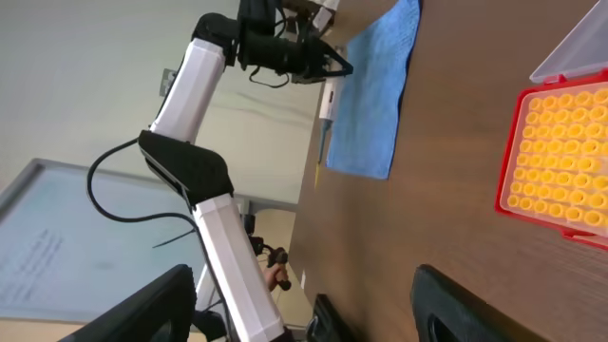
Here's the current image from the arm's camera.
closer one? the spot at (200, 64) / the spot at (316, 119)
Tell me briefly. The spot at (200, 64), by the look of it.
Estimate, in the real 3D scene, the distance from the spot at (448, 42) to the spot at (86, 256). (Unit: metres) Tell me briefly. The distance is about 1.286 m.
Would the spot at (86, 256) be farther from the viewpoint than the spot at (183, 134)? Yes.
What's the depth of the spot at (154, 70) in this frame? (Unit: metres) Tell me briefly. About 1.595 m from the camera.
